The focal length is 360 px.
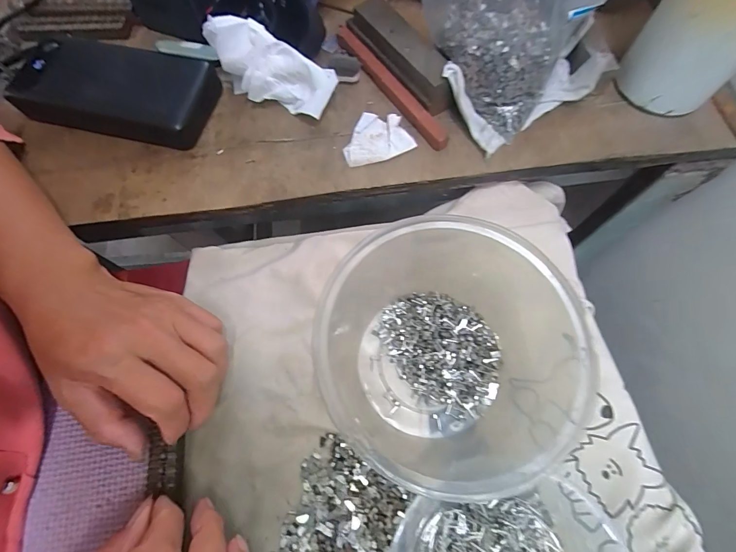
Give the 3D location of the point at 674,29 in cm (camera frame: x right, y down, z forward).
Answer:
(20.8, -16.7, 24.4)

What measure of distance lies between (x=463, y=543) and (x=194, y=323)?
20.5 centimetres

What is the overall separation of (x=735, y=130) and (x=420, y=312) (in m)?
0.283

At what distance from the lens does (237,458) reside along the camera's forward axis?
0.230 meters

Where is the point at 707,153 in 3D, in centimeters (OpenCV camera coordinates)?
(26.1, -9.5, 27.8)

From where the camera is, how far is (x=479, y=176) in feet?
0.907

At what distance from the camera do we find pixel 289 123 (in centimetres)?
29.7

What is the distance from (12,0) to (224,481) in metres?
0.590

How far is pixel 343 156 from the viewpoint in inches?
11.07

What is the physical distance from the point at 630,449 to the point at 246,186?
1.054ft

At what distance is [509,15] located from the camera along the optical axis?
0.940ft

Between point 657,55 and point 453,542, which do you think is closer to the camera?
point 453,542

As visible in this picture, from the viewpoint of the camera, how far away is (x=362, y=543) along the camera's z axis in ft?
0.675

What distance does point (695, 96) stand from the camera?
10.54 inches

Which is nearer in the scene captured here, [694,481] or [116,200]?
[116,200]

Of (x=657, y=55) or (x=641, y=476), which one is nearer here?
(x=641, y=476)

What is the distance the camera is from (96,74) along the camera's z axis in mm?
294

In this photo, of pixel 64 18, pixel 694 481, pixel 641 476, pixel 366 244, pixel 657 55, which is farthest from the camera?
pixel 694 481

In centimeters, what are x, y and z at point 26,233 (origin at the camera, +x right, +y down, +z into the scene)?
(-21.5, -2.7, 22.8)

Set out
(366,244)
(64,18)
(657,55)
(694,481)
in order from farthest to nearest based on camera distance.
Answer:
(694,481) > (64,18) > (657,55) > (366,244)

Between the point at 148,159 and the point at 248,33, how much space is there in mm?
122

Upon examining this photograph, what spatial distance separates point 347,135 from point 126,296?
0.194m

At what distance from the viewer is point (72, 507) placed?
225 mm
